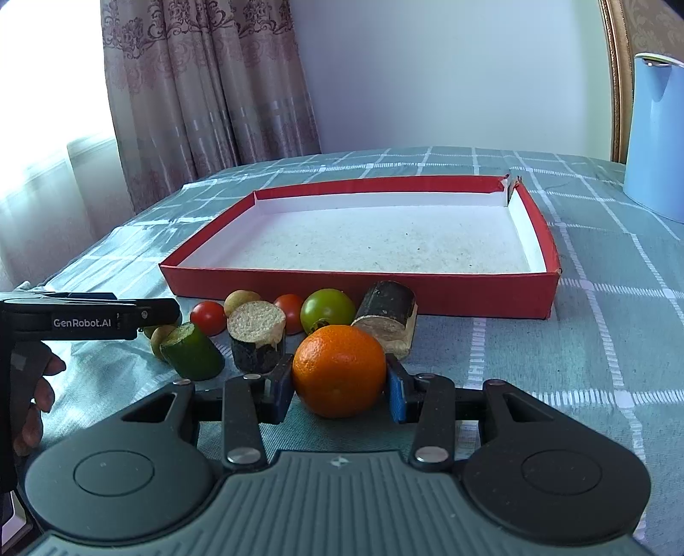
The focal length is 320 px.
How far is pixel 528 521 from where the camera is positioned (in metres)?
0.034

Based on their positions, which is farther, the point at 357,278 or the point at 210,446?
the point at 357,278

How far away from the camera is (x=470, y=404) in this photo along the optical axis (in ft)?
0.282

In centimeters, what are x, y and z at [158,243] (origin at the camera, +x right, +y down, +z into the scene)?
(-27.2, -6.4, 42.2)

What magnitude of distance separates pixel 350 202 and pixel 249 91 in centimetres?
98.0

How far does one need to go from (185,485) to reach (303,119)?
1541 millimetres

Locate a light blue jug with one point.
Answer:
(656, 141)

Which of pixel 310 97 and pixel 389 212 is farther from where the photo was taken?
pixel 310 97

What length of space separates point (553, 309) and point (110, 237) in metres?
0.710

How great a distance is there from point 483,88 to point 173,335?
116.7 centimetres

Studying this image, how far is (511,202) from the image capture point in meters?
0.305

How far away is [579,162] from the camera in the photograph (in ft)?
1.541

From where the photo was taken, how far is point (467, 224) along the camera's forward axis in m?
0.299

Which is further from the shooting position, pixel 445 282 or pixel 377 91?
pixel 377 91

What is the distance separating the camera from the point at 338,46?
1.064 metres

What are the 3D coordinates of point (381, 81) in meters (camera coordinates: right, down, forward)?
(0.165, -0.809, 1.077)

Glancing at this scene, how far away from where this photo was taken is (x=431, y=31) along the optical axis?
0.841m

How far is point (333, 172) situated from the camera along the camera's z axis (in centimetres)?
54.4
